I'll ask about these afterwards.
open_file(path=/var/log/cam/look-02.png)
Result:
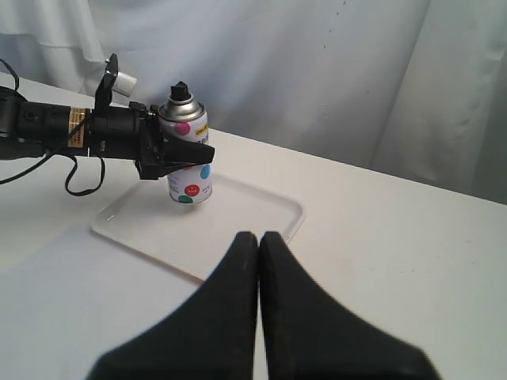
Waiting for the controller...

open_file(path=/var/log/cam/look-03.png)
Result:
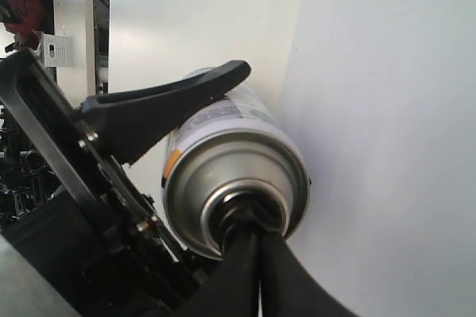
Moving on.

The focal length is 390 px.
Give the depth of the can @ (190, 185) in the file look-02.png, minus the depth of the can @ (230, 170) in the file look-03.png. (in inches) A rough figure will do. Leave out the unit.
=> 14
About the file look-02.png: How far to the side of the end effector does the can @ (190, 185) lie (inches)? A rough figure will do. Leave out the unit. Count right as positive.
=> -3
